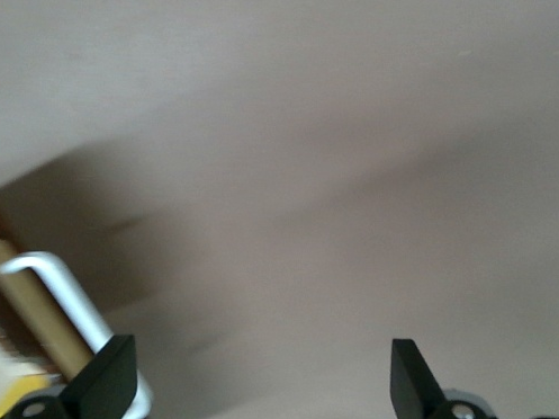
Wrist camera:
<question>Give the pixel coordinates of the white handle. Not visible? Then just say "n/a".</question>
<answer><63, 303></answer>
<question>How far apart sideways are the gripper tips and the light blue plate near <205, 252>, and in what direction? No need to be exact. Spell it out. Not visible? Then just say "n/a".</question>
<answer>n/a</answer>
